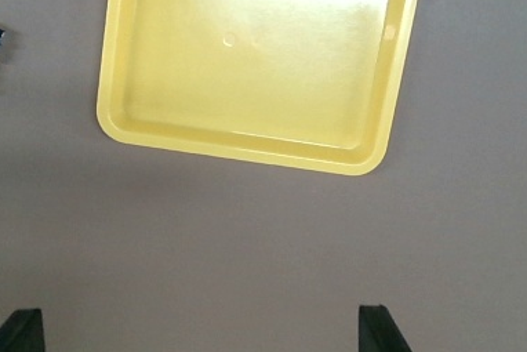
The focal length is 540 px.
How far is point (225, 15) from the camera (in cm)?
60.8
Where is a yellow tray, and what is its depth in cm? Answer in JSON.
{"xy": [257, 37], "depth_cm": 61.3}
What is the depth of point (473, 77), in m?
0.623
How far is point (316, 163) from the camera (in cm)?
61.8
